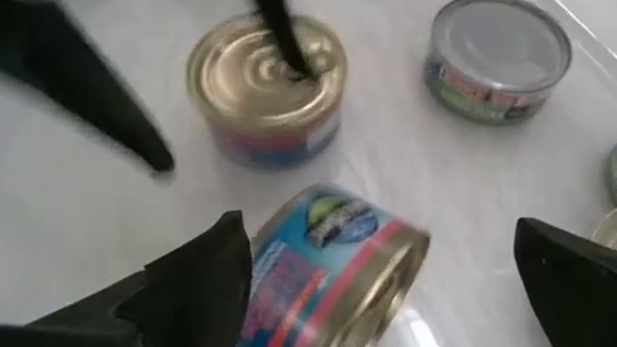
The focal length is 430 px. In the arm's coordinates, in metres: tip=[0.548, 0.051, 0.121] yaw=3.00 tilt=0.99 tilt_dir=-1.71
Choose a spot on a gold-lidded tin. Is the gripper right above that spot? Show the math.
Gold-lidded tin: pixel (272, 114)
Going straight down, the gripper lands at: (384, 264)
Gap right in the image ≈ -0.049 m
Gap up in the image ≈ 0.096 m
Image right, in the arm's axes = (cos(yaw), sin(yaw)) = (cos(3.00), sin(3.00)) = (-0.990, 0.141)
Image up, in the arm's axes = (-sin(yaw), cos(yaw)) = (-0.141, -0.990)
Move = gap right × image right + gap up × image up = -0.049 × (-0.990, 0.141) + 0.096 × (-0.141, -0.990) = (0.035, -0.102) m
New position = tip + move = (0.548, 0.051) + (0.035, -0.102) = (0.583, -0.051) m
Length of the move = √(0.035² + (-0.102)²) = 0.108 m
Lined up (within 0.02 m)? 0.108 ≥ 0.02, so no
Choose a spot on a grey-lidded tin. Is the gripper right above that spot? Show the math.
Grey-lidded tin: pixel (498, 60)
Going straight down, the gripper lands at: (384, 264)
Gap right in the image ≈ 0.076 m
Gap up in the image ≈ 0.145 m
Image right, in the arm's axes = (cos(yaw), sin(yaw)) = (cos(3.00), sin(3.00)) = (-0.990, 0.141)
Image up, in the arm's axes = (-sin(yaw), cos(yaw)) = (-0.141, -0.990)
Move = gap right × image right + gap up × image up = 0.076 × (-0.990, 0.141) + 0.145 × (-0.141, -0.990) = (-0.096, -0.133) m
New position = tip + move = (0.548, 0.051) + (-0.096, -0.133) = (0.452, -0.082) m
Length of the move = √((-0.096)² + (-0.133)²) = 0.164 m
Lined up (within 0.02 m)? 0.164 ≥ 0.02, so no
